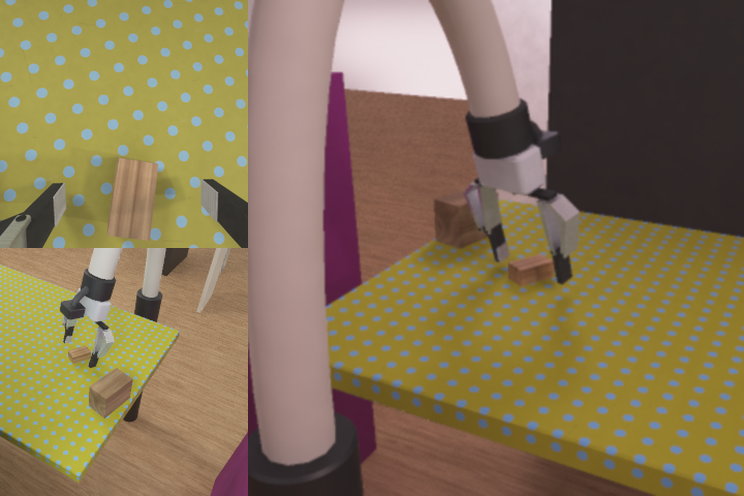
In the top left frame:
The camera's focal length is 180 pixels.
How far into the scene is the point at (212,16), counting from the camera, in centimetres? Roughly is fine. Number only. 18
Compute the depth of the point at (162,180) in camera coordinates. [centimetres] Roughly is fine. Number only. 15
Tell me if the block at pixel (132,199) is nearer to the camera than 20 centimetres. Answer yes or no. yes
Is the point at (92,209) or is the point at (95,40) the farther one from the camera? point at (95,40)
